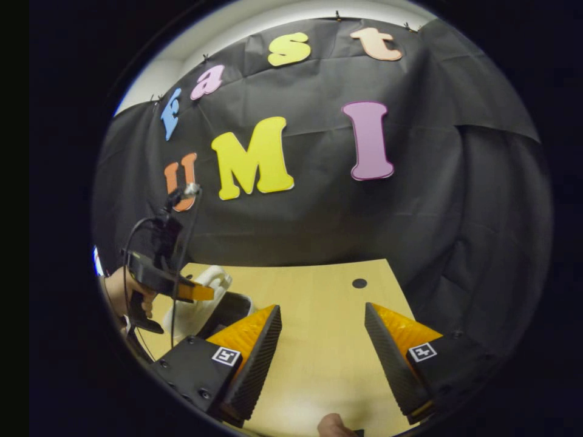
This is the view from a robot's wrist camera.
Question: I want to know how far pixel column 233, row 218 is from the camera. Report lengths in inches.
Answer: 33.5 inches

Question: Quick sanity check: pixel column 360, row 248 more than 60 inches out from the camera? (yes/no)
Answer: no

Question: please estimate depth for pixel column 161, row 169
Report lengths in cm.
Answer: 88.0 centimeters

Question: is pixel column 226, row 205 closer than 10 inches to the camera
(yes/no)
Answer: no

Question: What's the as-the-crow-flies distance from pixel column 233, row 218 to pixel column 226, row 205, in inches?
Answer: 2.9 inches

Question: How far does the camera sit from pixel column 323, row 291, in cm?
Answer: 67.5 centimeters

